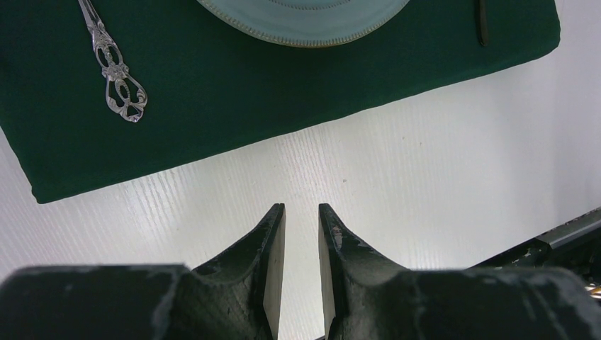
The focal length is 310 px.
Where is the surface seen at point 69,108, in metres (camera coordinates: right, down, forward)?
(-0.155, -0.042, 0.200)

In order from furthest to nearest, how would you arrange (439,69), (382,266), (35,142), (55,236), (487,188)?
(487,188)
(439,69)
(55,236)
(35,142)
(382,266)

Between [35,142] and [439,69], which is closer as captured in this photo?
[35,142]

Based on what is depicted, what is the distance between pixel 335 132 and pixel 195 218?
137mm

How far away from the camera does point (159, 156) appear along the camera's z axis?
22.1 cm

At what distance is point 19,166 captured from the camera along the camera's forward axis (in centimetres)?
20.5

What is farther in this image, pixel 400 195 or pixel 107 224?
pixel 400 195

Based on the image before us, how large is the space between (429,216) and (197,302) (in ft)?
1.028

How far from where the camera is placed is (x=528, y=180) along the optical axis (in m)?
0.348

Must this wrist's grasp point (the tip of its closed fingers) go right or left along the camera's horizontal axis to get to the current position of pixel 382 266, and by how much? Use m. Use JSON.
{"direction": "right", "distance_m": 0.021}

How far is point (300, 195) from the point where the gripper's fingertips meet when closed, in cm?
12.0

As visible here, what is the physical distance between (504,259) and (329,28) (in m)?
0.337

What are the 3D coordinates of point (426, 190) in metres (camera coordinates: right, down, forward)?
(0.122, 0.019, 0.308)

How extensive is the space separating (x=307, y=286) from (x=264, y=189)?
0.106 m

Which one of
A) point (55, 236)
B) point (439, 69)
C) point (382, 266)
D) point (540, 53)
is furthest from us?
point (540, 53)

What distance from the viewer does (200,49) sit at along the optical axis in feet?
0.710

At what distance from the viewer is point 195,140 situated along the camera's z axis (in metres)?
0.226

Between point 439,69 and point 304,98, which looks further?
point 439,69

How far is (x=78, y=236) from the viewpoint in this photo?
22.4 cm

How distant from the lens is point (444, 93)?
11.46 inches

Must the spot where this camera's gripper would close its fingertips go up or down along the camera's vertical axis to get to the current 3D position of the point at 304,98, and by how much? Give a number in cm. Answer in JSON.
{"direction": "up", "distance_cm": 7.6}

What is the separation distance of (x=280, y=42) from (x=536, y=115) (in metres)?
0.296

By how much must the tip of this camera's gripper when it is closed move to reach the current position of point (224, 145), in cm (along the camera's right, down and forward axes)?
(-6.0, -3.8, 8.3)

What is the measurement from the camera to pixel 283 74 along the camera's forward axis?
0.773 ft

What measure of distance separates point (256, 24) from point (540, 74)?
30.3cm

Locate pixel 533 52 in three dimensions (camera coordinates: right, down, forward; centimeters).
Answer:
(21.9, -11.4, 29.0)

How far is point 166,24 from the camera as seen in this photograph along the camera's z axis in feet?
0.680
